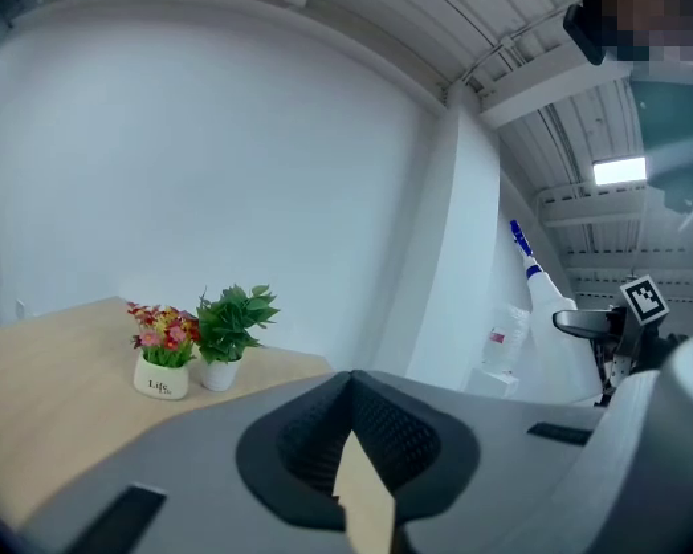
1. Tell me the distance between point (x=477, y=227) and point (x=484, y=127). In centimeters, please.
99.6cm
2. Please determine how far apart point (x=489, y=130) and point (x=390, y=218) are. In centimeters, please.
135.6cm
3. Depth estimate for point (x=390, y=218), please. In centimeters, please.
117.0cm
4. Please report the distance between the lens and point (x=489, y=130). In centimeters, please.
127.0cm
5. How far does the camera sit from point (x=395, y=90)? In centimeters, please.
116.0cm
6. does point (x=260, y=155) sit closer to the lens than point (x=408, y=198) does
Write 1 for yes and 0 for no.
1
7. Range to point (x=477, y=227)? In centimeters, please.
113.9cm
